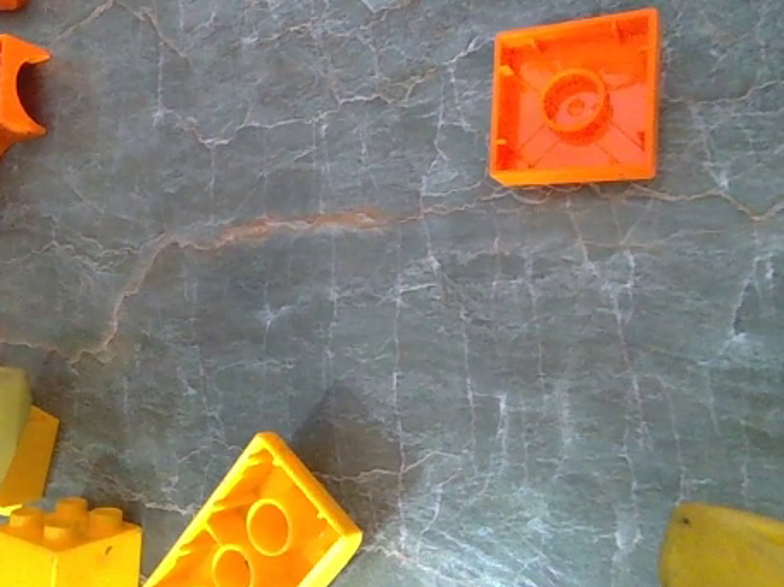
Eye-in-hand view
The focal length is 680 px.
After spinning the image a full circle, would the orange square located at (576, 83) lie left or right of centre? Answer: right
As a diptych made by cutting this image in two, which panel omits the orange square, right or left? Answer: left
